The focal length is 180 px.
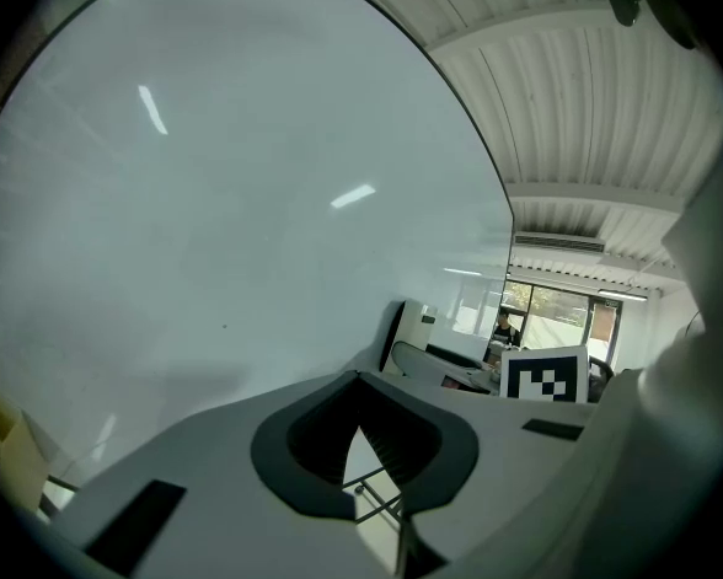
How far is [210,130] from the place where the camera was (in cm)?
9.5

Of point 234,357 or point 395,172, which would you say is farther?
point 395,172

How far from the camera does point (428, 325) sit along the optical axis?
0.243 metres

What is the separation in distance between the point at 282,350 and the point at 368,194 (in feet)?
0.643

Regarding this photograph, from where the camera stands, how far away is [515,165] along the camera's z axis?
1439 millimetres

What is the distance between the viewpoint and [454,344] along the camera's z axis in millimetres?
435

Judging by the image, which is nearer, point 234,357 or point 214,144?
point 214,144

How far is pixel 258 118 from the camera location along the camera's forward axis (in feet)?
0.375

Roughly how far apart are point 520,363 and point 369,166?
0.843 feet

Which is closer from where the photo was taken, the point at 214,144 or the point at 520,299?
the point at 214,144

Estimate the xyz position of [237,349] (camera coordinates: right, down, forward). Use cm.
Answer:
(-11.2, 5.7, 14.9)

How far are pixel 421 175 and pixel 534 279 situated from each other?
5.834 meters

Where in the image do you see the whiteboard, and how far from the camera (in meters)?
(218,212), 0.119 meters

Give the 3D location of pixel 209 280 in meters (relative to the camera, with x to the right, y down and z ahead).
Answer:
(-0.123, -0.005, 0.126)

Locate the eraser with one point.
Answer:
(414, 334)

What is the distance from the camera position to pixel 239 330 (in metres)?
0.148

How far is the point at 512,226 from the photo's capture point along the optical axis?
2.191 ft

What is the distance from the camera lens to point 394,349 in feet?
0.779

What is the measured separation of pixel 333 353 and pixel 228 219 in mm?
176
